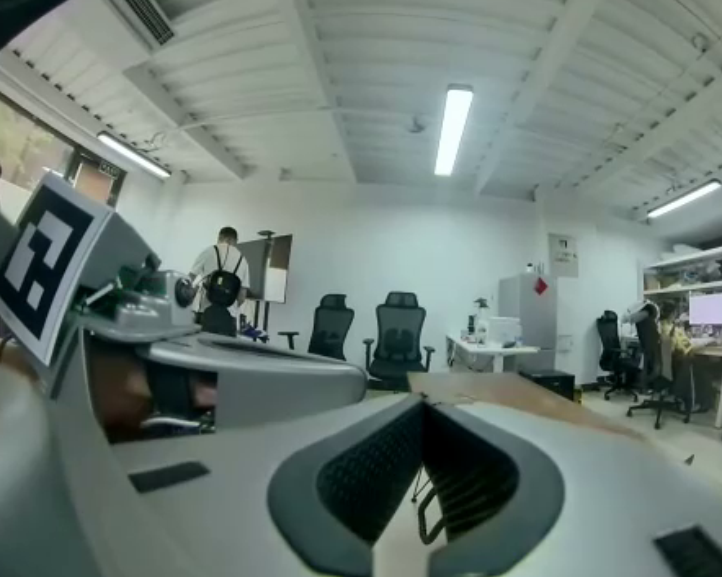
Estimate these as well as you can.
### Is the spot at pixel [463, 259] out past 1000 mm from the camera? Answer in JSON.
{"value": true}

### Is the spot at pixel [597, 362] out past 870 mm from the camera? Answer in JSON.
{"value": true}

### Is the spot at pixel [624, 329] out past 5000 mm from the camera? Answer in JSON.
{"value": false}

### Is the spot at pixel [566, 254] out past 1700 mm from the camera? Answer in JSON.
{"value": true}

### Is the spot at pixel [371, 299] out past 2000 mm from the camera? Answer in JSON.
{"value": true}

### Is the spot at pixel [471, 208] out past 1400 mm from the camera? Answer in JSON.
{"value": true}

